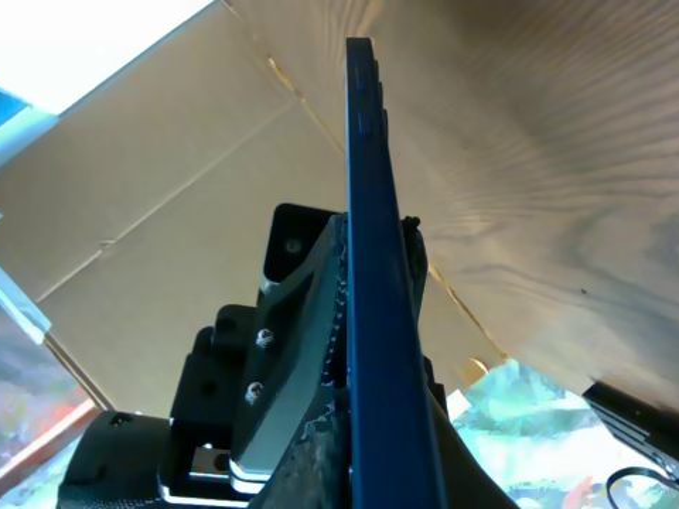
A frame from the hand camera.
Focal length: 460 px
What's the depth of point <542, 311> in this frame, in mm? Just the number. 449
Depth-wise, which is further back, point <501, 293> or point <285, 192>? point <285, 192>
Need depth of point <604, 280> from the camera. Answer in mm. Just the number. 292
